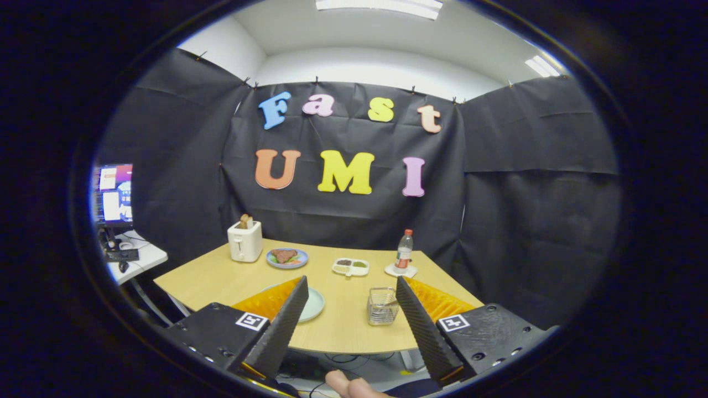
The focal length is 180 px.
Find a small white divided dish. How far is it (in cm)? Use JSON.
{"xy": [350, 266], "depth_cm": 76.3}
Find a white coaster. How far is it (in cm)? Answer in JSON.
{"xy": [401, 271], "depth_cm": 72.1}
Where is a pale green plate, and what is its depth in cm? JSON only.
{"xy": [313, 304], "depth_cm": 45.4}
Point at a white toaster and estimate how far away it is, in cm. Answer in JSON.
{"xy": [245, 241], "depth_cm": 62.0}
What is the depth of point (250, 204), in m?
1.054
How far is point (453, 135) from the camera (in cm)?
108.0
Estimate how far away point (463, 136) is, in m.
1.064
